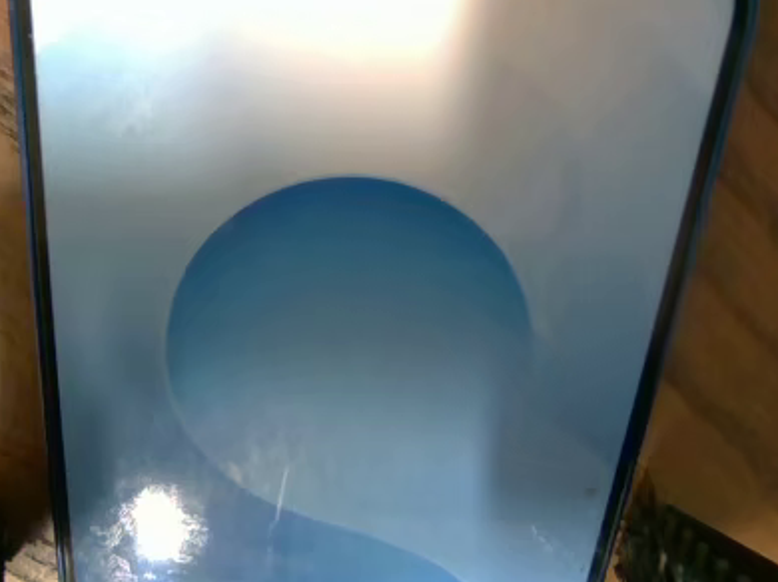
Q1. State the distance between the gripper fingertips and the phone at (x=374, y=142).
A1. 57 millimetres

